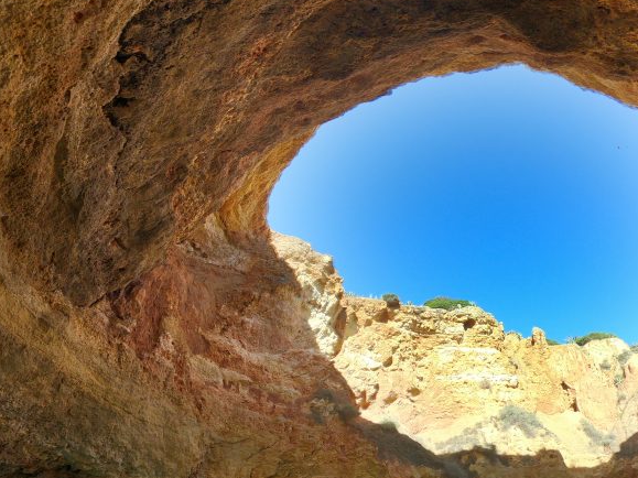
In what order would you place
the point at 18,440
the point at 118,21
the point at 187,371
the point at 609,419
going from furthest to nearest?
the point at 609,419 > the point at 187,371 > the point at 18,440 > the point at 118,21

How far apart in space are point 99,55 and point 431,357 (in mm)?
14450

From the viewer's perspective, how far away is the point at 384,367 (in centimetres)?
1761

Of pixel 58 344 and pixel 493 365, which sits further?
pixel 493 365

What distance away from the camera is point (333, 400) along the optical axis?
12062 millimetres

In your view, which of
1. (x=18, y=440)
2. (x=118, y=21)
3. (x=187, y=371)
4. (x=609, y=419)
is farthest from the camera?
(x=609, y=419)

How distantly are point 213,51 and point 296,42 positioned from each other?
4.47 ft

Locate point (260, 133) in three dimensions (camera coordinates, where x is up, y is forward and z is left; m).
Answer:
(1.53, 8.82, 0.85)

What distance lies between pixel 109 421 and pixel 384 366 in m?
11.1

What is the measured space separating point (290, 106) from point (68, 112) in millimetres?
3417

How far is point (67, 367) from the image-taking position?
7191mm

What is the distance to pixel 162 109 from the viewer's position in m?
6.93

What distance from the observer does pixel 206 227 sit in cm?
1312

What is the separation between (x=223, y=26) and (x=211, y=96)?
1037 mm

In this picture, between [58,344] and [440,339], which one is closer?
[58,344]

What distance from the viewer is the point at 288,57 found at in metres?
7.75

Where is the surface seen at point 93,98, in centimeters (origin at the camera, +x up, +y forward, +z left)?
(142, 624, 231)

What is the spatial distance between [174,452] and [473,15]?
7373 millimetres

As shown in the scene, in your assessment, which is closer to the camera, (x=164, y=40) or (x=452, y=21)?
(x=164, y=40)

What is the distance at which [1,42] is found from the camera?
4841mm

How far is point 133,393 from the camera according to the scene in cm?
831

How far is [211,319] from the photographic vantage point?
1218cm

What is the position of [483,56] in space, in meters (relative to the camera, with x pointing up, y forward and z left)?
(2.80, 9.14, -2.55)
